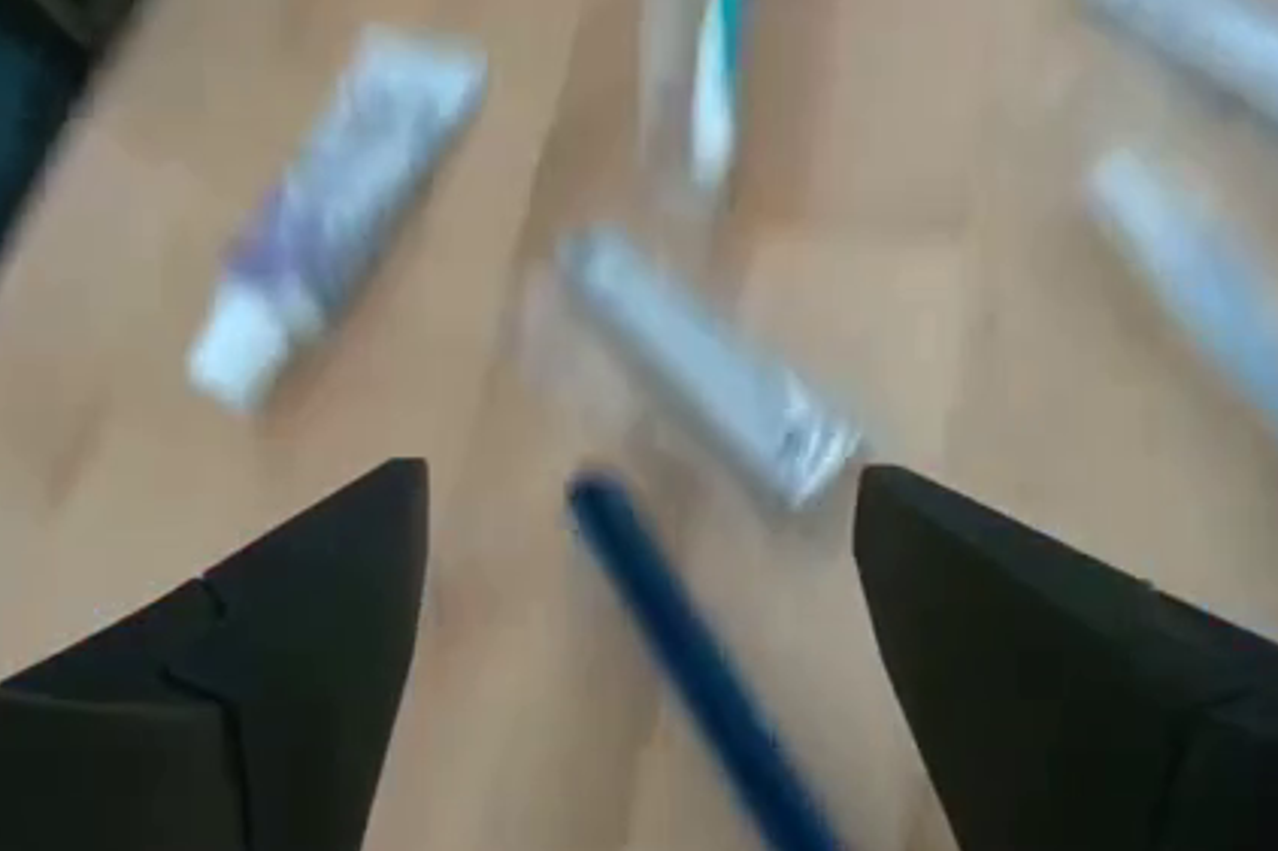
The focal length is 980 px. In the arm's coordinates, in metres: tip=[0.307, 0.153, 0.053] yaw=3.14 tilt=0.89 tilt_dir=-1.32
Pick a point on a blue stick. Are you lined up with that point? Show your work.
Blue stick: at (691, 652)
Going straight down, the gripper lands at: (746, 617)
Offset right in the image: about -0.008 m
Offset up in the image: about -0.007 m
Image right, in the arm's axes = (cos(yaw), sin(yaw)) = (cos(3.14), sin(3.14)) = (-1.000, 0.002)
Image up, in the arm's axes = (-sin(yaw), cos(yaw)) = (-0.002, -1.000)
Move = offset right * image right + offset up * image up = -0.008 * (-1.000, 0.002) + (-0.007) * (-0.002, -1.000) = (0.008, 0.007) m
Goal = tip + move = (0.307, 0.153) + (0.008, 0.007) = (0.315, 0.160) m
Distance to move = sqrt(0.008^2 + 0.007^2) = 0.011 m
Lined up (within 0.02 m)? 0.011 < 0.02, so yes
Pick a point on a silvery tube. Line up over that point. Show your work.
Silvery tube: at (716, 370)
Going straight down, the gripper lands at: (746, 617)
Offset right in the image: about 0.000 m
Offset up in the image: about 0.042 m
Image right, in the arm's axes = (cos(yaw), sin(yaw)) = (cos(3.14), sin(3.14)) = (-1.000, 0.002)
Image up, in the arm's axes = (-sin(yaw), cos(yaw)) = (-0.002, -1.000)
Move = offset right * image right + offset up * image up = 0.000 * (-1.000, 0.002) + 0.042 * (-0.002, -1.000) = (0.000, -0.042) m
Goal = tip + move = (0.307, 0.153) + (0.000, -0.042) = (0.307, 0.111) m
Distance to move = sqrt(0.000^2 + (-0.042)^2) = 0.042 m
Lined up before moving (within 0.02 m)? 0.042 >= 0.02, so no
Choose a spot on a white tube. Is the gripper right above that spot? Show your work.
White tube: at (337, 204)
Going straight down, the gripper lands at: (746, 617)
Offset right in the image: about -0.078 m
Offset up in the image: about 0.089 m
Image right, in the arm's axes = (cos(yaw), sin(yaw)) = (cos(3.14), sin(3.14)) = (-1.000, 0.002)
Image up, in the arm's axes = (-sin(yaw), cos(yaw)) = (-0.002, -1.000)
Move = offset right * image right + offset up * image up = -0.078 * (-1.000, 0.002) + 0.089 * (-0.002, -1.000) = (0.078, -0.089) m
Goal = tip + move = (0.307, 0.153) + (0.078, -0.089) = (0.385, 0.064) m
Distance to move = sqrt(0.078^2 + (-0.089)^2) = 0.118 m
Lined up (within 0.02 m)? 0.118 >= 0.02, so no
